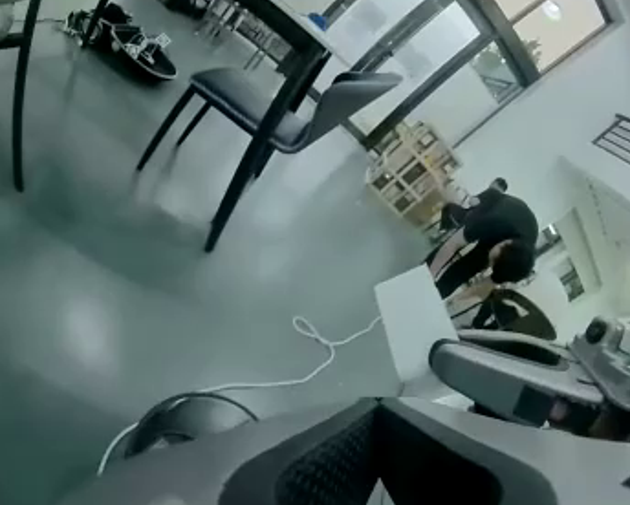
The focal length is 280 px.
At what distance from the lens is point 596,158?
103.06 inches

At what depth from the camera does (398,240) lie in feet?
7.70

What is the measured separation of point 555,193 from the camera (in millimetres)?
3465

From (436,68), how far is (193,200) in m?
3.60

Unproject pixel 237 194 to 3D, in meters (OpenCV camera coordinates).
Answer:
(-0.234, -0.171, 0.830)

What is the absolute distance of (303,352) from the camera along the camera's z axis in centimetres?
92.3

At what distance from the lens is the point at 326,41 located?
571 millimetres

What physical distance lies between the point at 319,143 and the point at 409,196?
1.08 meters

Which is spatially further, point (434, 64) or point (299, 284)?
point (434, 64)

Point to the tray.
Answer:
(411, 317)

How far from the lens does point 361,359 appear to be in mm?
1076

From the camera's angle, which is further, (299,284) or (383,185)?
(383,185)

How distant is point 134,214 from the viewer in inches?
32.54

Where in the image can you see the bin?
(176, 427)

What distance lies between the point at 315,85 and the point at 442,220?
2413mm

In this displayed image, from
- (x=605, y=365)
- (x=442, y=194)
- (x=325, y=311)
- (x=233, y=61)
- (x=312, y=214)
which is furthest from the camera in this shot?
(x=442, y=194)

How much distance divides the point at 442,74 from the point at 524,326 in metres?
3.33

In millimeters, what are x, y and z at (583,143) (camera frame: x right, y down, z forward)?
(4019, -1787, 2902)

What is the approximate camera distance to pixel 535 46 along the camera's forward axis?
2.54 metres
